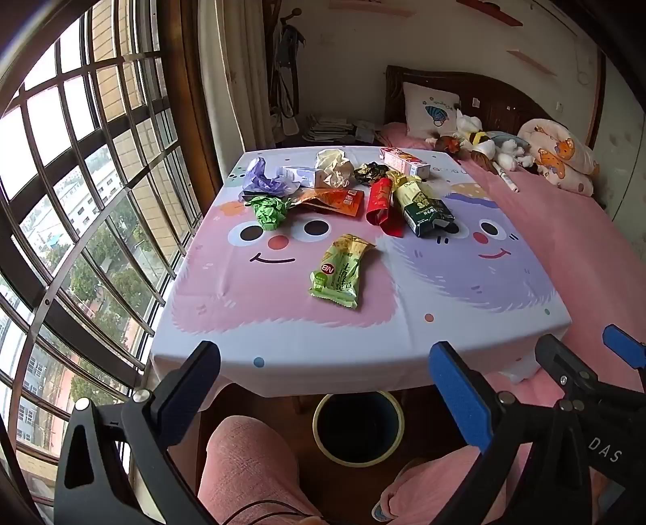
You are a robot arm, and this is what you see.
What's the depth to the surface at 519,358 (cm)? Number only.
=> 31.5
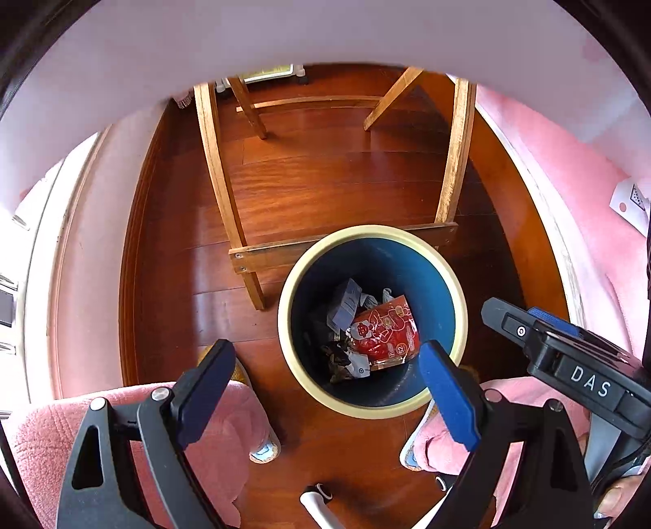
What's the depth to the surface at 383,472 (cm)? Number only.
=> 43.1
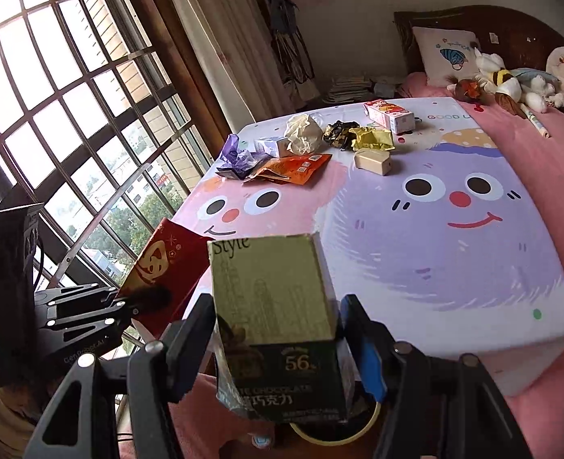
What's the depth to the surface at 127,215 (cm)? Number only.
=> 67.9
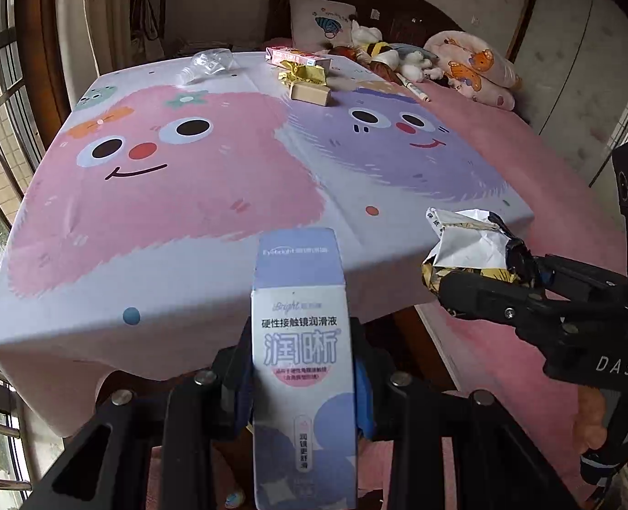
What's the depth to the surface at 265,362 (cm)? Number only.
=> 8.7
